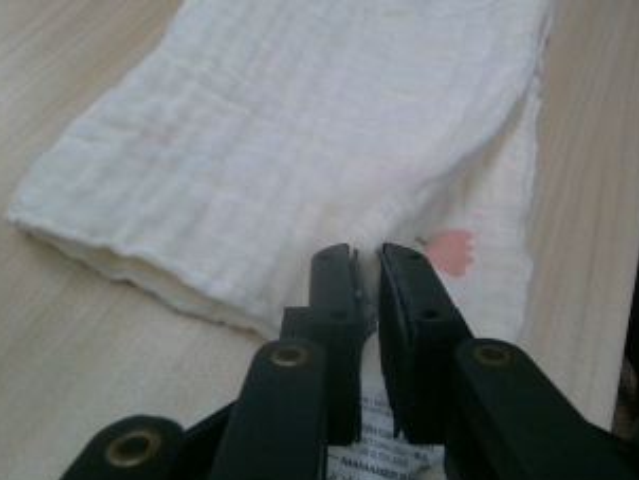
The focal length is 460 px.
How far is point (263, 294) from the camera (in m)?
0.106
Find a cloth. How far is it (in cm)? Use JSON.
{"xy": [297, 136], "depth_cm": 14.6}
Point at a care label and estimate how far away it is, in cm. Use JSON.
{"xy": [381, 470], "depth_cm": 8.8}
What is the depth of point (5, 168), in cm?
14.0
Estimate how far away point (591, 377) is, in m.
0.131
